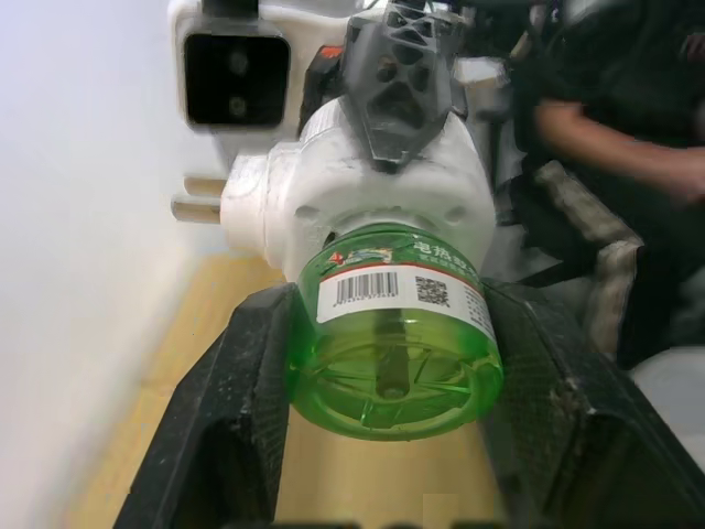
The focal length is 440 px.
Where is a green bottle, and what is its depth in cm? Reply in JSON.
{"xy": [394, 360], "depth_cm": 7.8}
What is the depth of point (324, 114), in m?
0.12
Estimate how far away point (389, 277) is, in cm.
8.7
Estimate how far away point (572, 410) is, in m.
0.06
